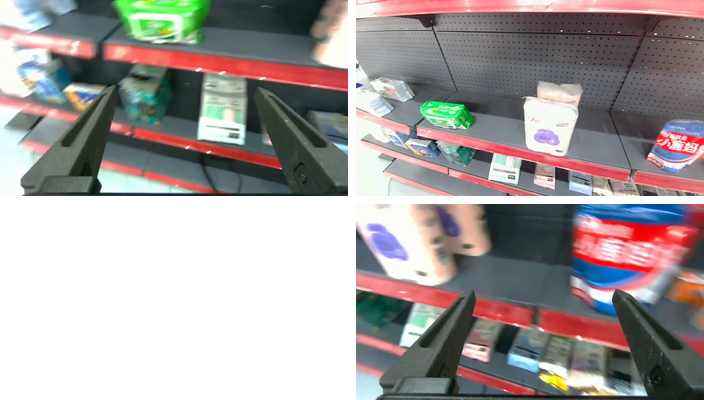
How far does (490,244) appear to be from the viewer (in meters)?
0.465

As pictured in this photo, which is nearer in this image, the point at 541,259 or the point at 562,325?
the point at 562,325

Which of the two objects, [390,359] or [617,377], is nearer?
[617,377]

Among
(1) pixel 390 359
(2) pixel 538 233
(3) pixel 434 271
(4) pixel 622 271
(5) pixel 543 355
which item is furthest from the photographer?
(1) pixel 390 359

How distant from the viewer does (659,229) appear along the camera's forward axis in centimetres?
20.8

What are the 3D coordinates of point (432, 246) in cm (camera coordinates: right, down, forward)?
(-16.9, -9.7, 31.5)

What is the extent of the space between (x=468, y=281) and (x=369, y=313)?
0.671 metres

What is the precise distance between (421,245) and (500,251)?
0.586 feet

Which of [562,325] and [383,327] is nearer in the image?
[562,325]

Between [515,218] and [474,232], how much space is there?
0.147 metres

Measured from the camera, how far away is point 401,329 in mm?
805

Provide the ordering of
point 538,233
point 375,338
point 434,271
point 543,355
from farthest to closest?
point 375,338
point 543,355
point 538,233
point 434,271

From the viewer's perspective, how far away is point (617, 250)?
23.4 cm

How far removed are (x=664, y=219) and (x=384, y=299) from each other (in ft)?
3.231

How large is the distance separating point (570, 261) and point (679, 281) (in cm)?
19.4

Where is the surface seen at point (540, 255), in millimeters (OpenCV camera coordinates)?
(26, -108, 420)

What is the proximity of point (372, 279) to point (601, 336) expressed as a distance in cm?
52.2

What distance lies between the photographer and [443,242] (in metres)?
0.338

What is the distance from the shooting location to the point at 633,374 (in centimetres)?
51.6

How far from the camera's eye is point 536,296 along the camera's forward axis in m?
0.317

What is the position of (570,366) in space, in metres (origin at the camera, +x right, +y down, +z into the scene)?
(0.139, 0.221, 0.607)

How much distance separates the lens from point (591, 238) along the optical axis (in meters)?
0.240

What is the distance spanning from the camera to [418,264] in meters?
0.318
